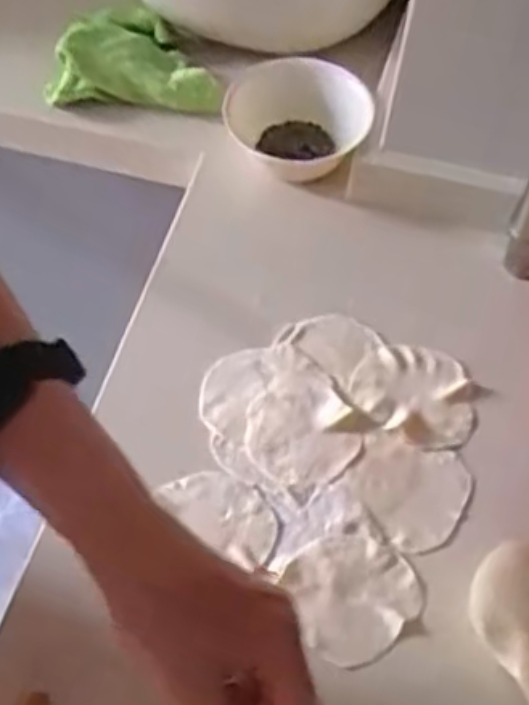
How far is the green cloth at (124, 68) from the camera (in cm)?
77.1
